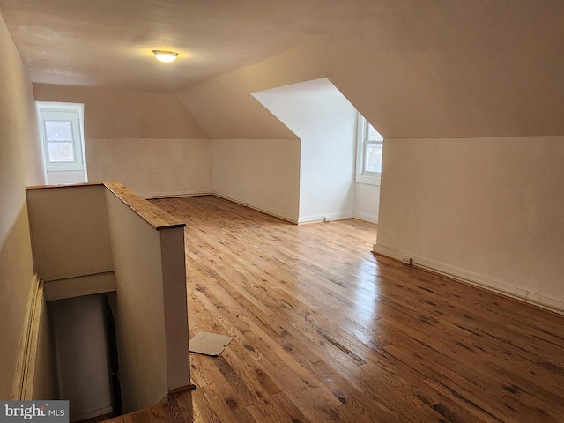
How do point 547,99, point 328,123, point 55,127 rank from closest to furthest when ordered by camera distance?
point 547,99
point 328,123
point 55,127

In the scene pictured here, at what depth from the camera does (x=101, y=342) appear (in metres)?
5.24

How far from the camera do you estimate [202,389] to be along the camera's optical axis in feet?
6.85

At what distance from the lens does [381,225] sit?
14.8ft

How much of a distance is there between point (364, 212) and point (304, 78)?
2831 millimetres

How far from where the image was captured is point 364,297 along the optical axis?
10.7 ft

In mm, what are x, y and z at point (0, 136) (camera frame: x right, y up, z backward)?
(-1633, 437, -2223)

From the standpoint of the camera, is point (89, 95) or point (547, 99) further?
point (89, 95)

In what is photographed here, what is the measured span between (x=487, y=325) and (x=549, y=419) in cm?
96

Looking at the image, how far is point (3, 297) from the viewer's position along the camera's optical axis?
6.11ft

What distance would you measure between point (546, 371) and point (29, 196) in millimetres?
4350

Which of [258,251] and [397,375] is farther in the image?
[258,251]

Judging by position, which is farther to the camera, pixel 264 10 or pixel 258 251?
pixel 258 251

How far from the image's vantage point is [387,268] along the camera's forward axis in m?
4.02

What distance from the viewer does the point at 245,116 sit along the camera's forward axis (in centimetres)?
631

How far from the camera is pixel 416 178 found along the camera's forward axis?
4.02m

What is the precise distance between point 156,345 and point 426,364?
1.63 metres

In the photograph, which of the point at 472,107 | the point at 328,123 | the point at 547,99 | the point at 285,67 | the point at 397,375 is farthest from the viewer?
the point at 328,123

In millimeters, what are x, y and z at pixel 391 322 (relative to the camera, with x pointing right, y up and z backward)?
(806, -819, -2814)

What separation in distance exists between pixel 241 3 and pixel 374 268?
9.05 ft

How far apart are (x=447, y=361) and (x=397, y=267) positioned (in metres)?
1.76

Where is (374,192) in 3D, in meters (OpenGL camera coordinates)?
(1.48, 0.30, -6.10)

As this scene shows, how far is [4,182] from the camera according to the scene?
2254 millimetres
